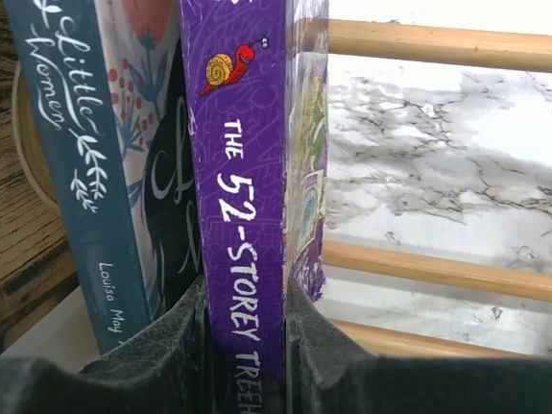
Question: So is the floral book seen at column 95, row 45 left of the fingers, or right of them?
Answer: left

Question: How far is the purple book seen at column 253, row 40 from the end of the gripper fingers? (in inches) Number only.
Answer: 3.6

